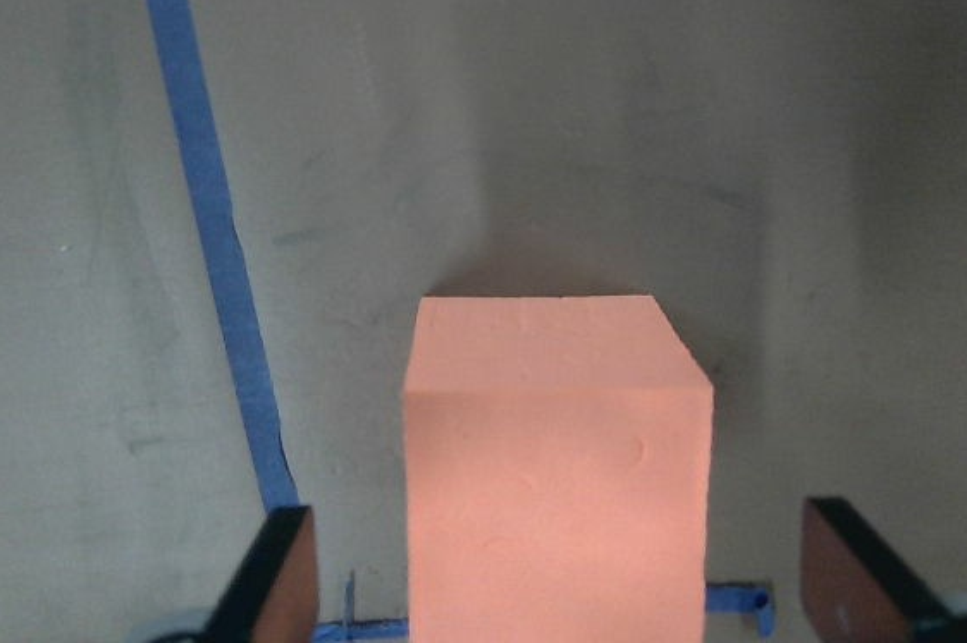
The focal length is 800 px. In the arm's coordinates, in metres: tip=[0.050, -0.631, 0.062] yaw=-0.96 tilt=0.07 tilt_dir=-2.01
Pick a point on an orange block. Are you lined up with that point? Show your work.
Orange block: pixel (561, 411)
Where the gripper would land: (553, 520)
Gap right in the picture: about 0.002 m
Gap up in the picture: about 0.024 m
Picture right, in the arm's axes = (cos(yaw), sin(yaw)) = (cos(-0.96), sin(-0.96)) = (0.574, -0.819)
Picture up, in the arm's axes = (-sin(yaw), cos(yaw)) = (0.819, 0.574)
Move = gap right * picture right + gap up * picture up = 0.002 * (0.574, -0.819) + 0.024 * (0.819, 0.574) = (0.021, 0.012) m
New position = tip + move = (0.050, -0.631) + (0.021, 0.012) = (0.071, -0.619) m
Length of the move = sqrt(0.021^2 + 0.012^2) = 0.024 m
Lined up (within 0.02 m)? 0.024 >= 0.02, so no
